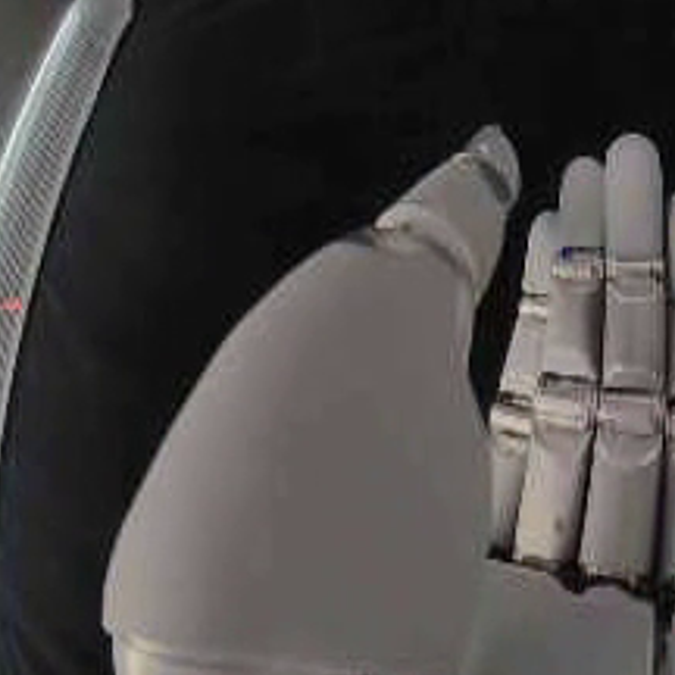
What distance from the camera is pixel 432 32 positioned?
2.620 feet

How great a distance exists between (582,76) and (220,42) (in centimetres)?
100.9

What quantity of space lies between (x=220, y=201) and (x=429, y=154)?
19.46 inches

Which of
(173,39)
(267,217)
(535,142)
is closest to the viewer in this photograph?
(535,142)

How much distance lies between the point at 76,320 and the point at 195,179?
497 millimetres

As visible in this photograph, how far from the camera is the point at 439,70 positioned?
30.22 inches

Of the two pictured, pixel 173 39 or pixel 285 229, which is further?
pixel 173 39

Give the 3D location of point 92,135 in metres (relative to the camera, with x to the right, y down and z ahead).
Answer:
(-0.920, -0.561, 1.389)

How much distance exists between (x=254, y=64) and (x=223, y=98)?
4.29 inches

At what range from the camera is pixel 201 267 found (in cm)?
93.8

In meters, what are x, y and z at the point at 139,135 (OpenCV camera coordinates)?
(-0.633, -0.481, 1.218)

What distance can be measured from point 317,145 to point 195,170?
362 mm

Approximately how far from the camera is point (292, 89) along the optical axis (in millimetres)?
945

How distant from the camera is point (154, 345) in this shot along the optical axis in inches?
37.77

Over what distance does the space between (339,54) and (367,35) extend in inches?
2.89

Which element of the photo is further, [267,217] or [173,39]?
[173,39]

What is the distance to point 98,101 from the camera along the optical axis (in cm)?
145.3

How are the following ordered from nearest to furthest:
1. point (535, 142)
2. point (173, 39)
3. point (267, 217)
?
point (535, 142), point (267, 217), point (173, 39)

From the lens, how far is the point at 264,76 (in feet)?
3.297

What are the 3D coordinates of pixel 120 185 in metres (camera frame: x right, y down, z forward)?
(-0.667, -0.349, 1.194)

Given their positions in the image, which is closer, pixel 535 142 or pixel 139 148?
pixel 535 142

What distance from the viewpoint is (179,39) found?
1.274 m

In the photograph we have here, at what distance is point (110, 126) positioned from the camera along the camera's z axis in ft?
4.372
